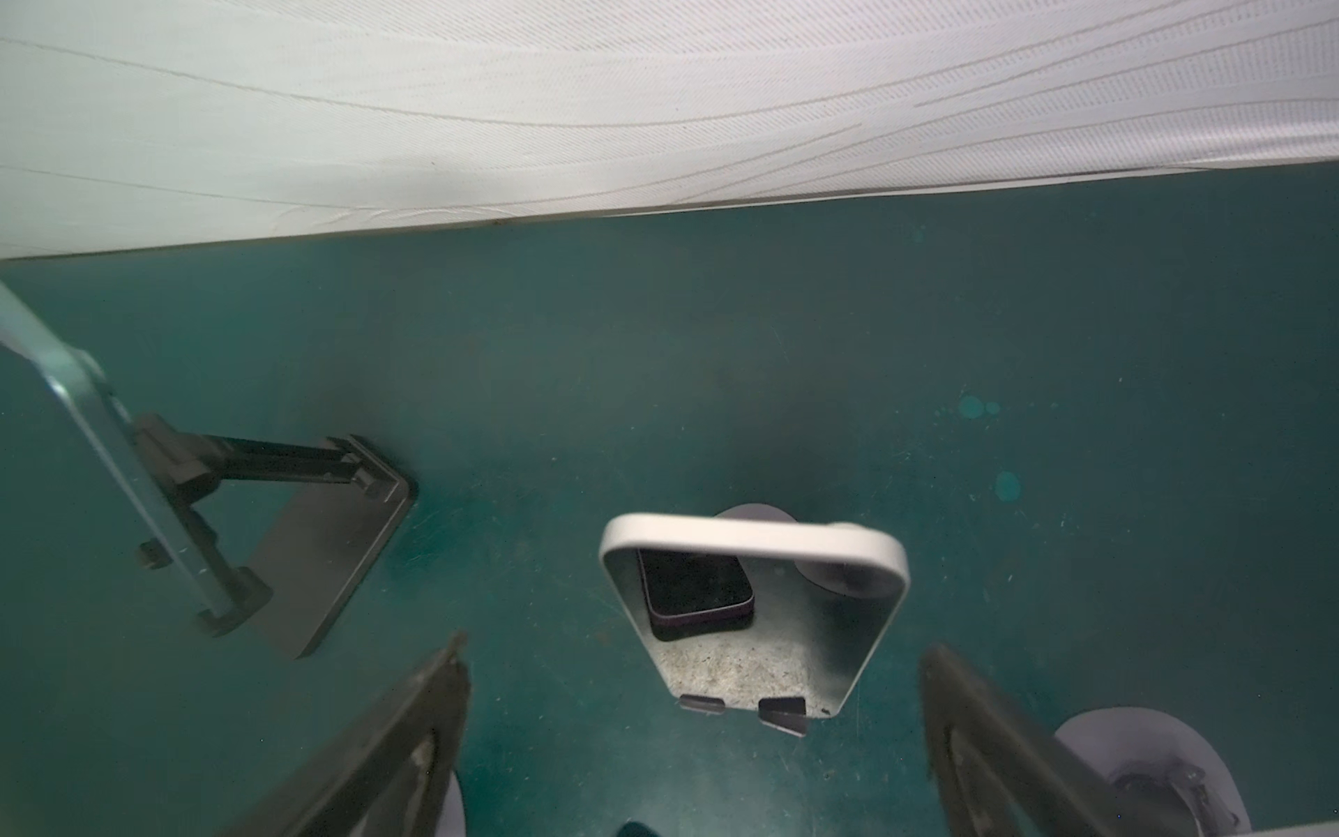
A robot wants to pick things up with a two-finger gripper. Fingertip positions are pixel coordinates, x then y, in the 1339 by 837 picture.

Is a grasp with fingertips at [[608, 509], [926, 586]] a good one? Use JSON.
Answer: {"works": true}

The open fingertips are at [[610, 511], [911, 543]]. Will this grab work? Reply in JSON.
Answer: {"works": true}

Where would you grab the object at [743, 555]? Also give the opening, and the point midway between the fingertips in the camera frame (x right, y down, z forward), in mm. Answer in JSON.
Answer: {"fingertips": [[598, 582], [916, 620]], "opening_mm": 83, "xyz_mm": [15, 49, 124]}

